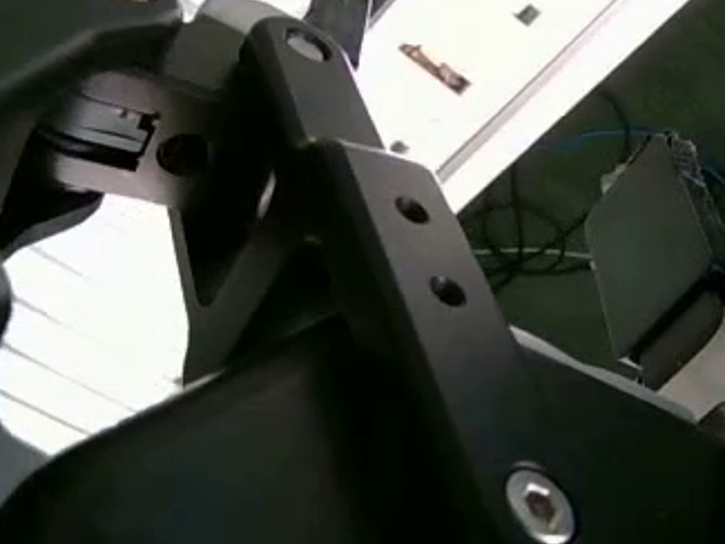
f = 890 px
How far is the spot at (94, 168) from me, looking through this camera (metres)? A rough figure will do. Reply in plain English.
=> The z-distance from the camera to the spot at (94, 168) is 0.11 m.
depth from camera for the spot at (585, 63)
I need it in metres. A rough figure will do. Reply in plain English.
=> The spot at (585, 63) appears at a camera distance of 0.33 m.
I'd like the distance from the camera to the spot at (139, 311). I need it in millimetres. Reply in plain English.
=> The estimated depth of the spot at (139, 311) from the camera is 458 mm.
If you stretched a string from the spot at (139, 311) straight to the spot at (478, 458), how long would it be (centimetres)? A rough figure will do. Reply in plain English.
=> The distance from the spot at (139, 311) to the spot at (478, 458) is 41 cm.
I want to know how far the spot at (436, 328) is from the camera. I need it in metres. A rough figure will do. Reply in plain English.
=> The camera sees the spot at (436, 328) at a depth of 0.08 m.
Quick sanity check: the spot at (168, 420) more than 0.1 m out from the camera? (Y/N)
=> N
